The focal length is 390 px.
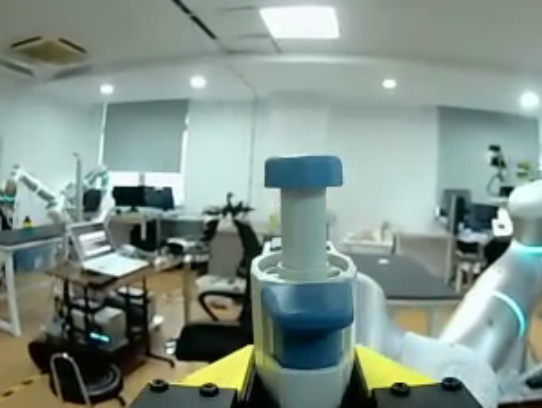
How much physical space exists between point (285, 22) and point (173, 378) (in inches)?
110.13

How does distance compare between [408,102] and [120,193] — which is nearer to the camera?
[408,102]

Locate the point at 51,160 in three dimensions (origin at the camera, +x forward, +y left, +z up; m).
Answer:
(5.041, 3.273, 0.639)

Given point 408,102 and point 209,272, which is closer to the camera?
point 209,272

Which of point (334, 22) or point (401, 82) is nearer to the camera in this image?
point (334, 22)

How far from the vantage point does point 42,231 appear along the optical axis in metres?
3.04

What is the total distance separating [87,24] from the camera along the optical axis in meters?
2.88

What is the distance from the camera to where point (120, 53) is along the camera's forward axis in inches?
148.19

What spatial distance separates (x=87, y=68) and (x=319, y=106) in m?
3.12

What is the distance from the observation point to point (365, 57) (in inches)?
140.46

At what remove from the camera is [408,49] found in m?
3.37

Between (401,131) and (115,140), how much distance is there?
450.7 cm

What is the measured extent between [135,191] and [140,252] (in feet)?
12.28

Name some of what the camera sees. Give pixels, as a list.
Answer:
- pipette (303,223)

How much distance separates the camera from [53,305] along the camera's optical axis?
10.808 ft

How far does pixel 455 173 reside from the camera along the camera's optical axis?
504.3 centimetres

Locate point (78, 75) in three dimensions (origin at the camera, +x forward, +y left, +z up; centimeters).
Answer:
(406.4, 234.8, 154.1)

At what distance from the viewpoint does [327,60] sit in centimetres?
364.1
